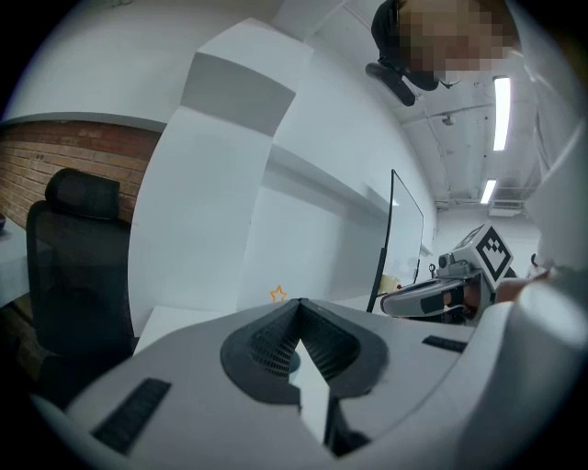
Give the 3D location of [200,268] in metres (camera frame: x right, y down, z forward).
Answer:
(-0.318, 0.117, 0.406)

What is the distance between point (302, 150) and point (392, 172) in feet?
2.234

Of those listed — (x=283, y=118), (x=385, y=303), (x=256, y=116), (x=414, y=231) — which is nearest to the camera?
(x=385, y=303)

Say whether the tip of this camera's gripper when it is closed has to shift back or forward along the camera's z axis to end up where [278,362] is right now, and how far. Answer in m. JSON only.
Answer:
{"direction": "back", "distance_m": 0.039}

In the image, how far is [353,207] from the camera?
1.068 metres

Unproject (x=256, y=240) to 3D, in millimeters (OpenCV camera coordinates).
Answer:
(-196, 32, 686)

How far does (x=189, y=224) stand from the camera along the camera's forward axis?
38.2 centimetres

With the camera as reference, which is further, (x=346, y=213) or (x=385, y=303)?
(x=346, y=213)

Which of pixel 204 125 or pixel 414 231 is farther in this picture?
pixel 414 231

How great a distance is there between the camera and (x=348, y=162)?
79.0 cm

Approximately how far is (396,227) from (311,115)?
35.49 inches

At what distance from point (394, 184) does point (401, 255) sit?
22.67 inches

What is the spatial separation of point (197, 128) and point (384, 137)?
156.7cm

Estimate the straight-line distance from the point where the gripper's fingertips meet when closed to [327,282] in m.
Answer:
0.942

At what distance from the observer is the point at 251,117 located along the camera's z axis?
0.419 metres

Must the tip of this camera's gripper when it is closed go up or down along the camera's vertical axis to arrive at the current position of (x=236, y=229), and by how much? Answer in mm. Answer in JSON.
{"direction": "up", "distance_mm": 70}

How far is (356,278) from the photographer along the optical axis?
3.854 feet

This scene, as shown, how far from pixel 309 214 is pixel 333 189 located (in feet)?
0.830

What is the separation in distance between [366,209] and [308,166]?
75.0 cm

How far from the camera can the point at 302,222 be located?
0.823 meters

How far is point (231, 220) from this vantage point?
0.452m

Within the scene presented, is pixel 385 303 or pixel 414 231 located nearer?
pixel 385 303

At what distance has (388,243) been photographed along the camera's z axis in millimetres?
785

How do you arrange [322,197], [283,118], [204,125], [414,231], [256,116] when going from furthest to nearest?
[414,231] → [322,197] → [283,118] → [256,116] → [204,125]

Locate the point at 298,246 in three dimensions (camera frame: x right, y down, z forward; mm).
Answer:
(16, 76, 817)

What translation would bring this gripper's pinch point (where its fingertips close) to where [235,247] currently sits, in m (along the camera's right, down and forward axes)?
(-0.218, -0.005, 0.354)

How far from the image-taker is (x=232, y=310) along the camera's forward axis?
468 mm
